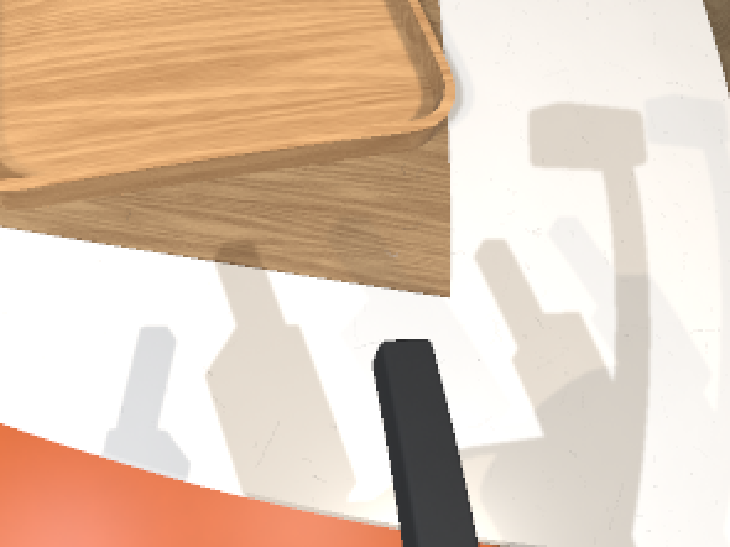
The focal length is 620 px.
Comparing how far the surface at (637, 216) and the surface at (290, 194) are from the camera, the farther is the surface at (637, 216).
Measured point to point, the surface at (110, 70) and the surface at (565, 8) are 0.29 meters apart.
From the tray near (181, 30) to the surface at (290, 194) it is 0.10 meters.
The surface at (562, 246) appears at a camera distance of 0.30 meters.
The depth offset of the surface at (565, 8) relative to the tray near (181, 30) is 0.09 meters.
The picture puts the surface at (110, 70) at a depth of 0.26 meters.
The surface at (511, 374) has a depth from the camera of 0.27 meters.
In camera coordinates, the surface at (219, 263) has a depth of 0.25 meters.
